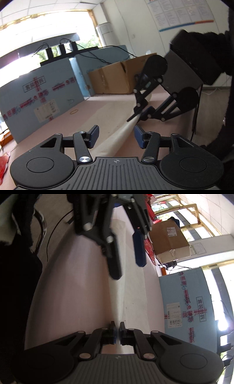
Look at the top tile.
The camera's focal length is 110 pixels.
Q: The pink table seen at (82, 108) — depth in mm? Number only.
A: 515
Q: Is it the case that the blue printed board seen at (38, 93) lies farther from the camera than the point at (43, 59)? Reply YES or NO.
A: NO
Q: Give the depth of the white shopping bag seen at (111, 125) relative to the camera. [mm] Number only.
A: 282
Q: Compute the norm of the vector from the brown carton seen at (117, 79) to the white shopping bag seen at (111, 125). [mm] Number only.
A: 251
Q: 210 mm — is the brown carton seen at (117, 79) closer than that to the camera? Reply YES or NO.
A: NO
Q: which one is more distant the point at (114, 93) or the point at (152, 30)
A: point at (152, 30)
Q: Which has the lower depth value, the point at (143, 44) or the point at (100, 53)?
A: point at (100, 53)
